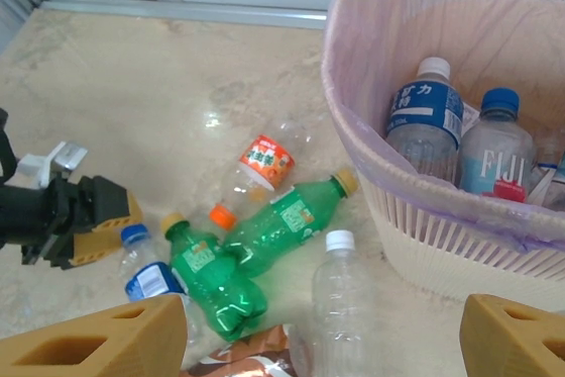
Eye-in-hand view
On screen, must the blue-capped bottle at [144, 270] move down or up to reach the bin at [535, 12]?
up
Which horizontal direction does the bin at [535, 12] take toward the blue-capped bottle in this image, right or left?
left
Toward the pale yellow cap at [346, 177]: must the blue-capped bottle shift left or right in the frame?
right
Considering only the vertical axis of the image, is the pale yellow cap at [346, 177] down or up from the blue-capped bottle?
up
